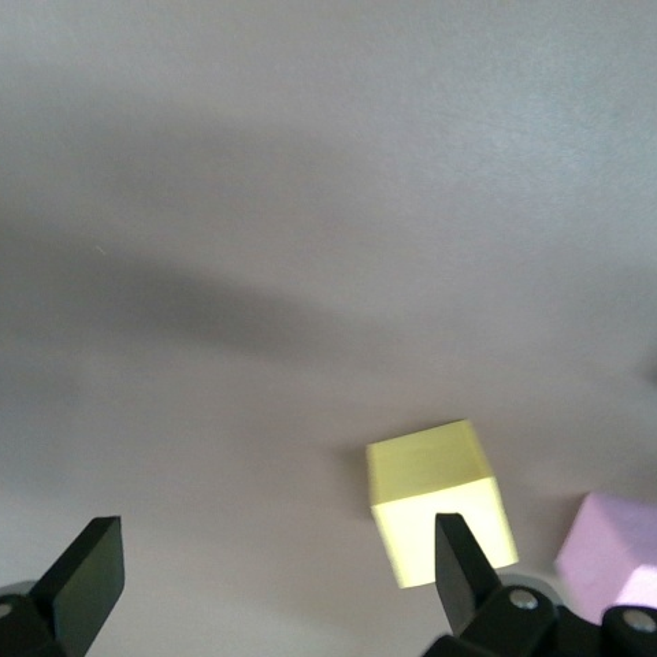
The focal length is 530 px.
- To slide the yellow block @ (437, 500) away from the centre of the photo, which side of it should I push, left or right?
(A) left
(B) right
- A
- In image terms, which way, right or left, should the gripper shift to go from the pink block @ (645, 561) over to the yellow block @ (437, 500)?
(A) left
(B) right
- A
